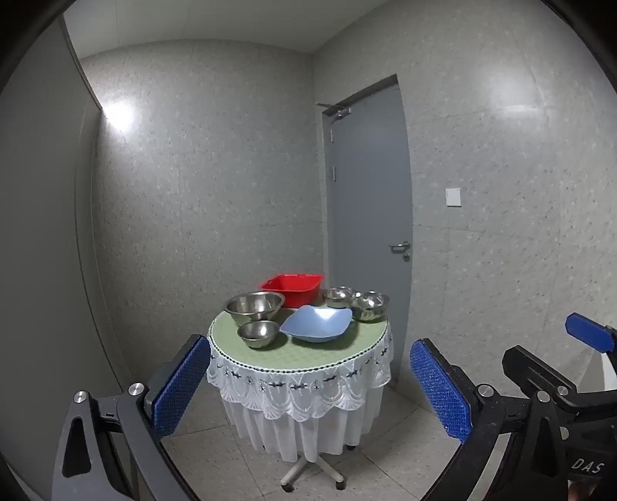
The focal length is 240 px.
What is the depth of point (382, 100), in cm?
124.3
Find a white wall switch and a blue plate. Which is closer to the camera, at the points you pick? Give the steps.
White wall switch: pixel (453, 194), depth ≈ 96.4 cm
Blue plate: pixel (311, 324), depth ≈ 65.0 cm
Compare the depths: 65.0 < 96.4
Answer: blue plate
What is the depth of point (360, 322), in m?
0.693
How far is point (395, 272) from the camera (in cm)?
145.6
